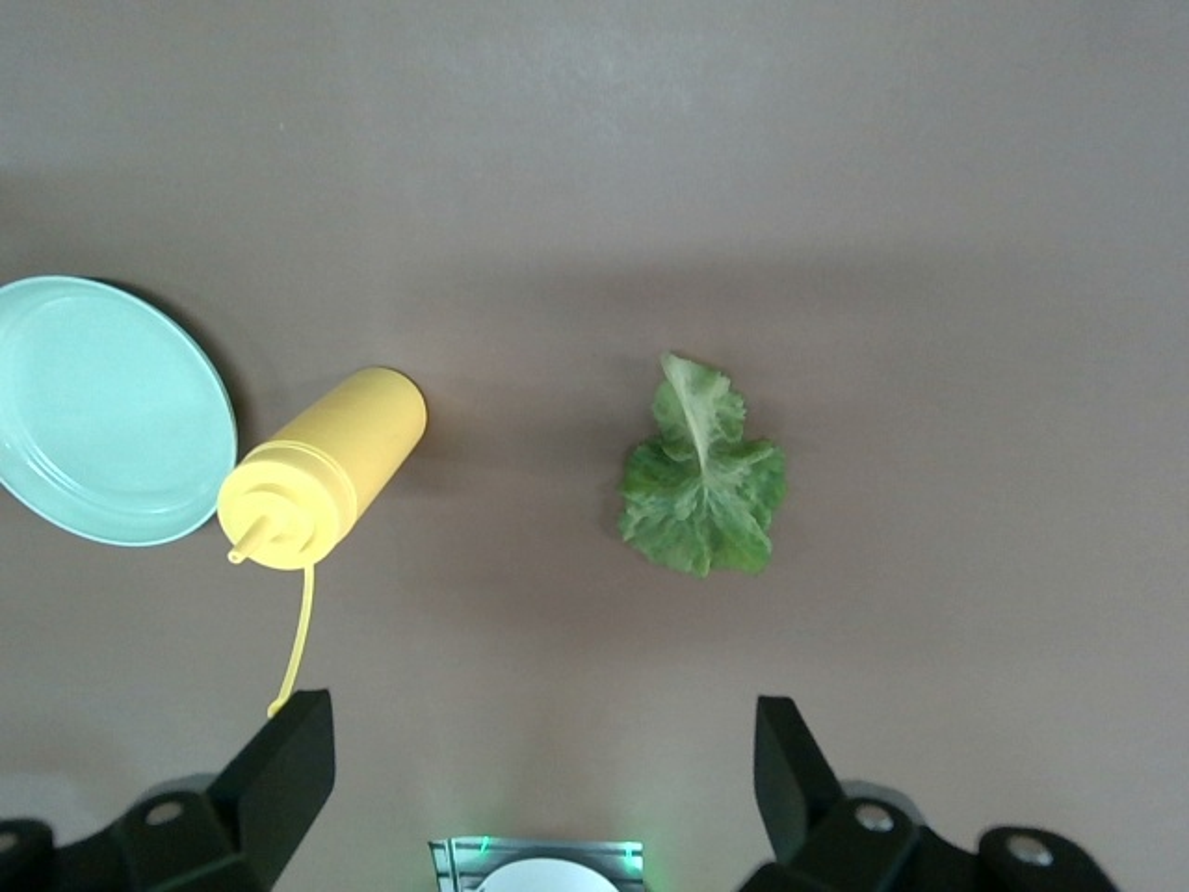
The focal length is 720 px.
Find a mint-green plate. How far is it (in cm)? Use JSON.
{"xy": [117, 422], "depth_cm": 52.0}
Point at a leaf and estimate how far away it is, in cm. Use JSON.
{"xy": [703, 487], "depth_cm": 49.2}
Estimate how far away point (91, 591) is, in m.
0.588
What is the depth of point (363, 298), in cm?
47.9
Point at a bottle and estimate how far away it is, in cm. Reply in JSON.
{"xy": [294, 497], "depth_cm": 34.8}
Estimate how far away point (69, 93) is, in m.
0.443
